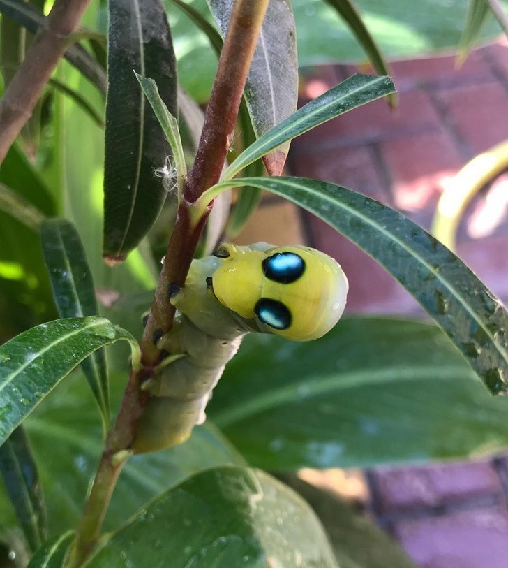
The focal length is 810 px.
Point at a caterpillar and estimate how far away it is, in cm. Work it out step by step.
Pixel: (226, 320)
Edge pixels: (132, 448), (314, 249)
Span in pixels = √((314 − 132)² + (448 − 249)²) = 270 px
Physical span ≈ 6.0 cm
Distance = focal length × physical span ÷ span in pixels = 810 × 6.0 ÷ 270 = 18.0 cm
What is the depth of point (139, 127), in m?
0.188
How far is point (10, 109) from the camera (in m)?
0.186
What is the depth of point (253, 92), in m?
0.170
